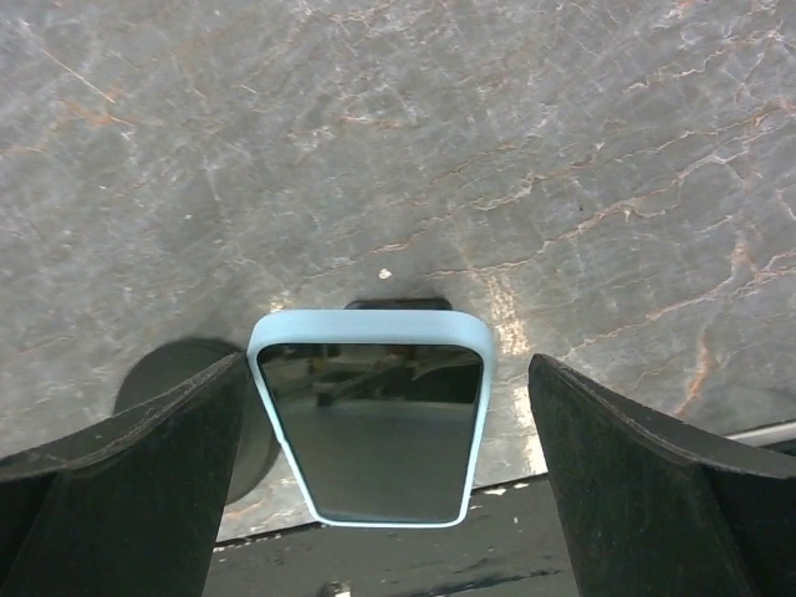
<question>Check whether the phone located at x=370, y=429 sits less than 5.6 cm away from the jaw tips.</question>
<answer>yes</answer>
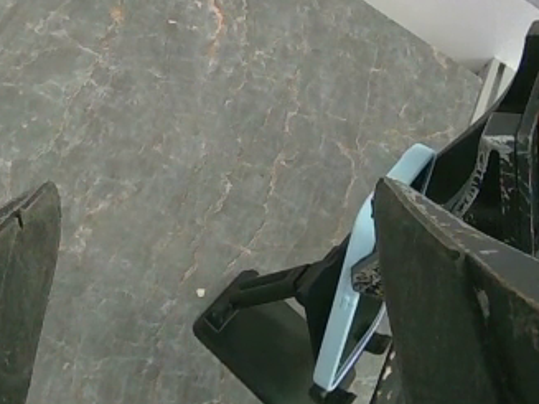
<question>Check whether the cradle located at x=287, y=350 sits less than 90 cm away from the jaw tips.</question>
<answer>yes</answer>
